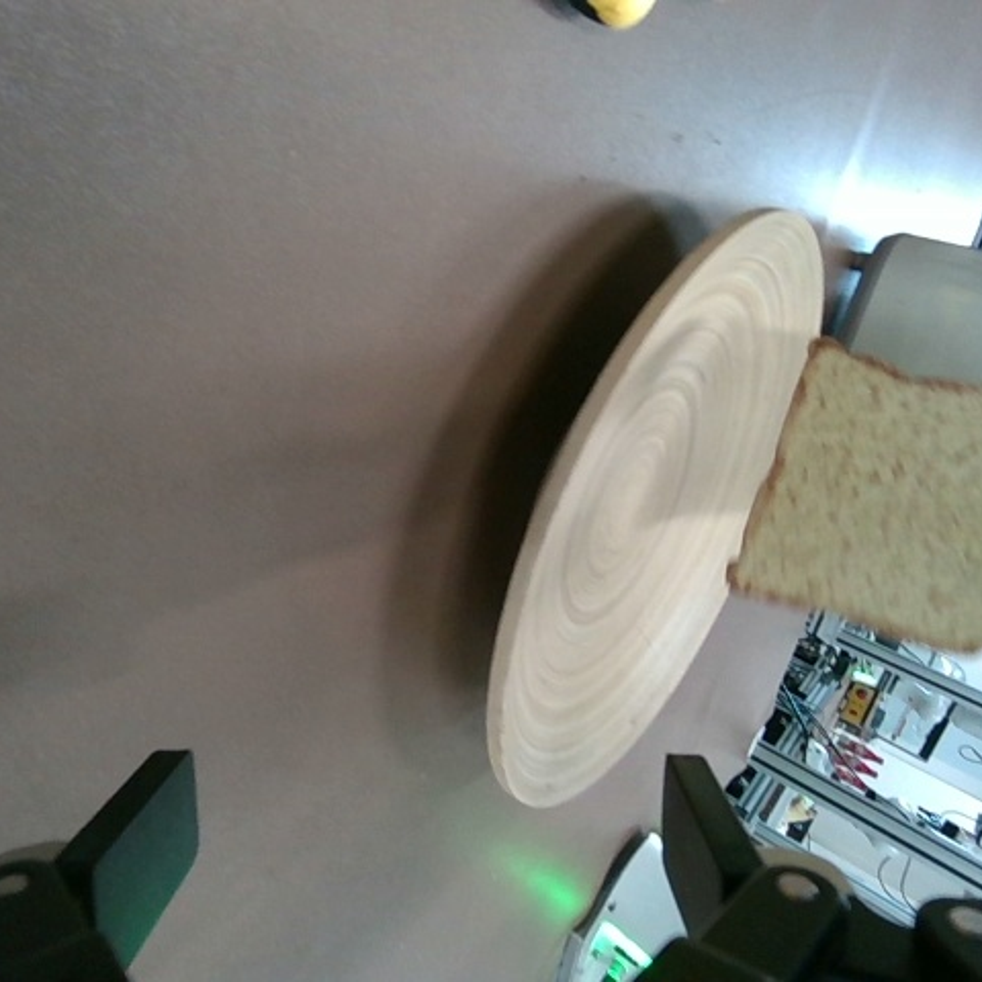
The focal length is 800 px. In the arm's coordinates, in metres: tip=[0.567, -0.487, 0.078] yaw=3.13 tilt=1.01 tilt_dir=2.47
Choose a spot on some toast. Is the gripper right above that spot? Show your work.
Toast: pixel (923, 522)
Spot straight below the gripper: (185, 624)
Error right in the picture ~ 0.208 m
Error up in the picture ~ -0.033 m (as if seen from straight overhead; perspective puts the point's pixel above the landing spot)
Picture right, in the arm's axes = (cos(yaw), sin(yaw)) = (cos(3.13), sin(3.13)) = (-1.000, 0.012)
Picture up, in the arm's axes = (-sin(yaw), cos(yaw)) = (-0.012, -1.000)
Move = error right * picture right + error up * picture up = 0.208 * (-1.000, 0.012) + (-0.033) * (-0.012, -1.000) = (-0.208, 0.035) m
Goal = tip + move = (0.567, -0.487) + (-0.208, 0.035) = (0.359, -0.452) m
Distance to move = sqrt((-0.208)**2 + 0.035**2) = 0.211 m
Lined up (within 0.02 m)? 0.211 >= 0.02, so no
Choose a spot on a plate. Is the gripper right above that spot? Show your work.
Plate: pixel (637, 553)
Spot straight below the gripper: (185, 624)
Error right in the picture ~ 0.246 m
Error up in the picture ~ -0.136 m (as if seen from straight overhead; perspective puts the point's pixel above the landing spot)
Picture right, in the arm's axes = (cos(yaw), sin(yaw)) = (cos(3.13), sin(3.13)) = (-1.000, 0.012)
Picture up, in the arm's axes = (-sin(yaw), cos(yaw)) = (-0.012, -1.000)
Move = error right * picture right + error up * picture up = 0.246 * (-1.000, 0.012) + (-0.136) * (-0.012, -1.000) = (-0.244, 0.139) m
Goal = tip + move = (0.567, -0.487) + (-0.244, 0.139) = (0.323, -0.348) m
Distance to move = sqrt((-0.244)**2 + 0.139**2) = 0.281 m
Lined up (within 0.02 m)? 0.281 >= 0.02, so no
